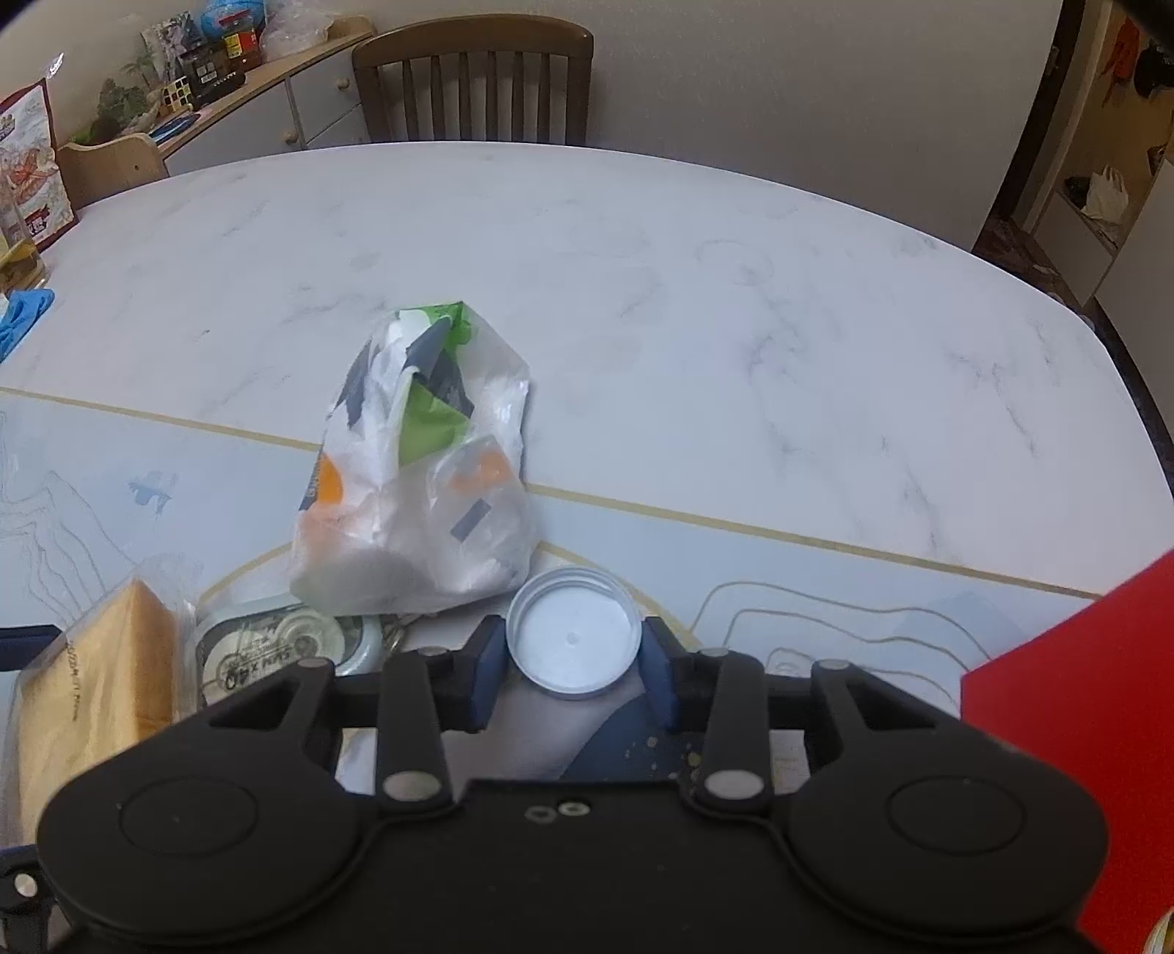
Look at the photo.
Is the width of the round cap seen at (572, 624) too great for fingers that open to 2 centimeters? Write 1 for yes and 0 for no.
1

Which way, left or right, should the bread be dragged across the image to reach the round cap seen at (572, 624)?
right

